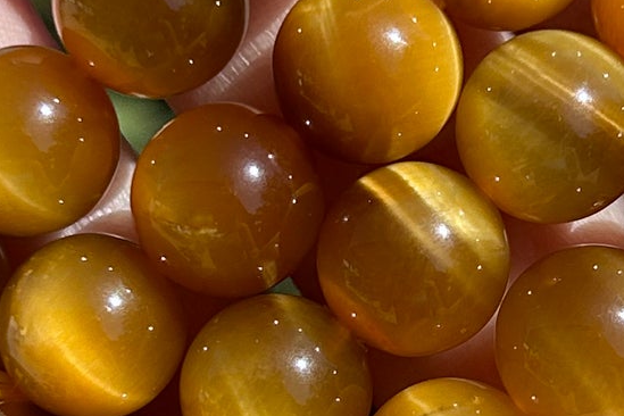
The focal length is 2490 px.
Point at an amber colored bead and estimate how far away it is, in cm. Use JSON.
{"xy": [414, 258], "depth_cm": 14.9}
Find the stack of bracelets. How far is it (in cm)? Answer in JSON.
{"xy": [319, 273], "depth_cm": 15.3}
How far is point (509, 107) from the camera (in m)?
0.151
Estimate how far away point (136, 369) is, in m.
0.151
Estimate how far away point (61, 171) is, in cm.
15.2
